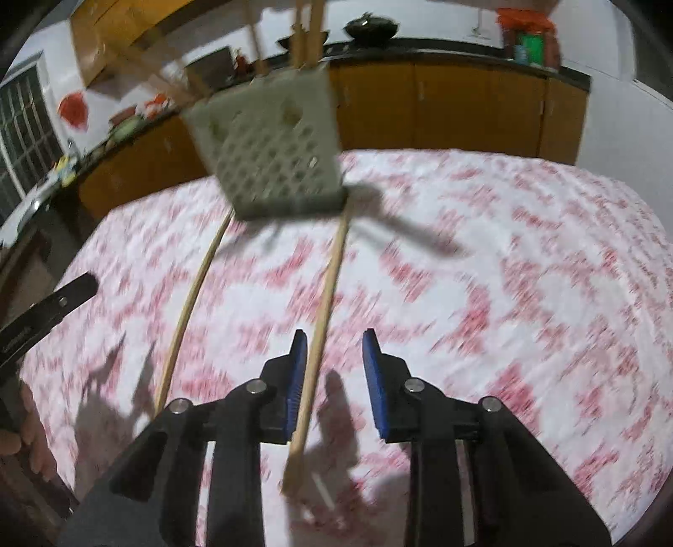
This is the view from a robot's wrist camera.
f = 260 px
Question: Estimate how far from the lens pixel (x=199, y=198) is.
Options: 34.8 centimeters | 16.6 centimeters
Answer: 34.8 centimeters

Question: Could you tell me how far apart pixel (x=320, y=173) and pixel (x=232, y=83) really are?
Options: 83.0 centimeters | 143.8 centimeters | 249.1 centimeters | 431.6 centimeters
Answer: 143.8 centimeters

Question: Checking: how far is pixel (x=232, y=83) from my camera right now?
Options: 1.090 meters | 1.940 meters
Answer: 1.090 meters

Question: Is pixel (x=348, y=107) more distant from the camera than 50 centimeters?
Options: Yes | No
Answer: Yes

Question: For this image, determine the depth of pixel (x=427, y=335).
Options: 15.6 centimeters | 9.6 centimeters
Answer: 15.6 centimeters

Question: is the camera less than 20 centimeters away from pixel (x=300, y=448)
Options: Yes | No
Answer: Yes

